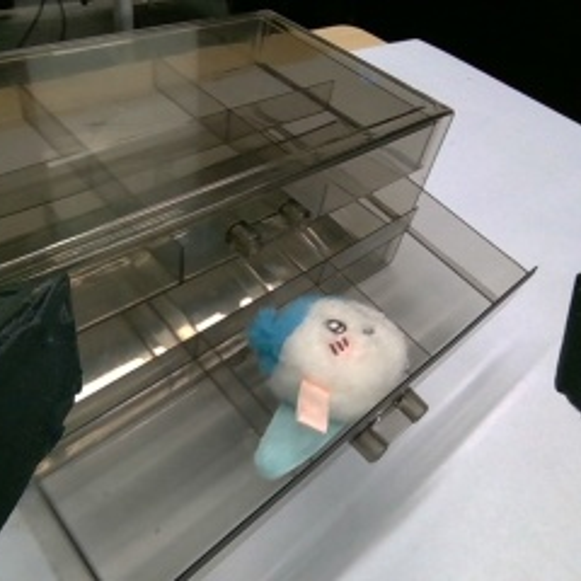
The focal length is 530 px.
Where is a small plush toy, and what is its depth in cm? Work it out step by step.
Location: (328, 344)
Edge pixels: (269, 388), (395, 382)
Span in pixels = sqrt((395 - 269)^2 + (388 - 382)^2) = 126 px
Real span: about 4.5 cm
Distance = focal length * real span / span in pixels = 530 * 4.5 / 126 = 18.9 cm
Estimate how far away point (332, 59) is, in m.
0.277
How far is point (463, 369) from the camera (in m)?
0.277
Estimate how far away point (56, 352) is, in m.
0.087
